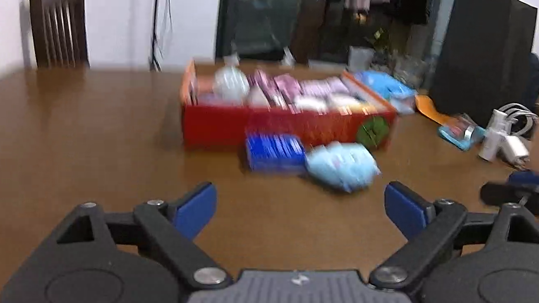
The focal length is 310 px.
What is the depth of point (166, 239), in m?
0.073
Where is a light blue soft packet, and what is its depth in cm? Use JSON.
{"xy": [343, 164], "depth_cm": 36.1}
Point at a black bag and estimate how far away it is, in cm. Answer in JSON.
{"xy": [483, 54], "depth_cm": 60.2}
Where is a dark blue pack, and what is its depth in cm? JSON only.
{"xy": [275, 151], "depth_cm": 38.4}
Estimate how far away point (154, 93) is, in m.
0.558
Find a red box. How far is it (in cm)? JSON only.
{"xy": [261, 125], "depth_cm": 40.8}
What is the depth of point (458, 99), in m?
0.680
